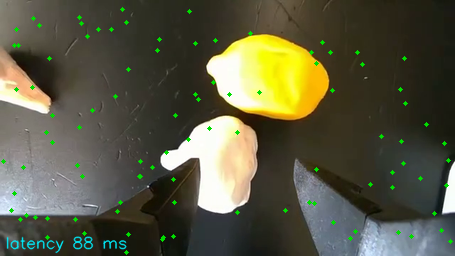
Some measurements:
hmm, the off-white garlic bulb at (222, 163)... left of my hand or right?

left

